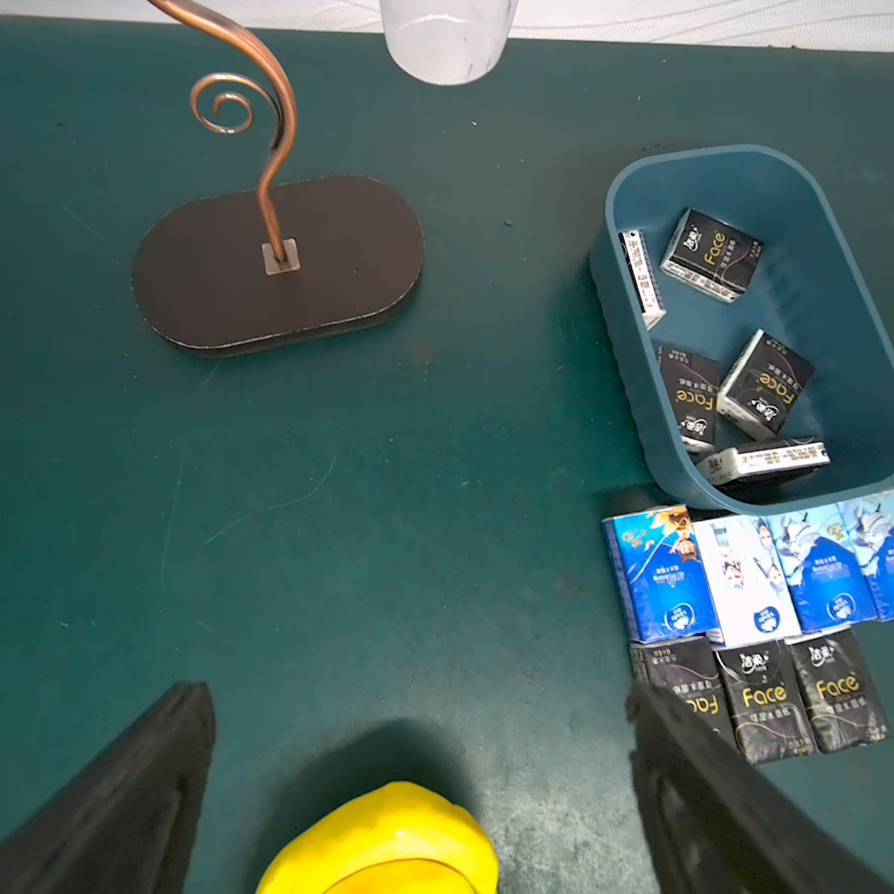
Q: Looking at the box near 664,588, how wide is it in centimetres? A rough figure will do.
A: 5
Q: Find the depth of the black Face packet near 674,665. Use centimetres. A rough figure will do.
A: 31
